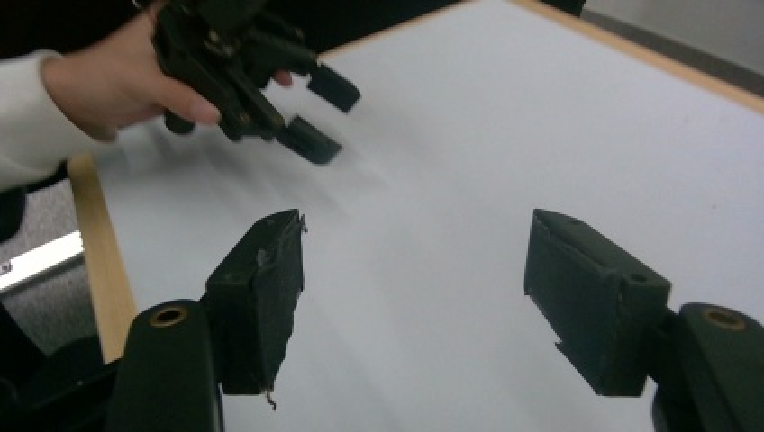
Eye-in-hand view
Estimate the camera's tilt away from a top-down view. 38°
